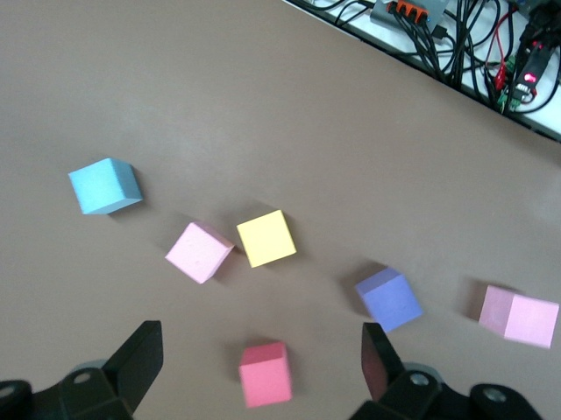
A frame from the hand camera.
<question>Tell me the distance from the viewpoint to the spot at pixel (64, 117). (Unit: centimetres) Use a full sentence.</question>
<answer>The spot at pixel (64, 117) has a depth from the camera of 51.3 cm.</answer>
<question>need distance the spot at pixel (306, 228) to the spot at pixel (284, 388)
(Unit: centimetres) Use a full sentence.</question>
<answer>A straight line from the spot at pixel (306, 228) to the spot at pixel (284, 388) would be 22.2 cm long.</answer>
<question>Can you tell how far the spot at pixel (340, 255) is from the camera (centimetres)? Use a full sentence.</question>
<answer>The spot at pixel (340, 255) has a depth from the camera of 51.1 cm.</answer>
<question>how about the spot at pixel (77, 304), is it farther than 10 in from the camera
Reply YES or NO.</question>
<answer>YES</answer>
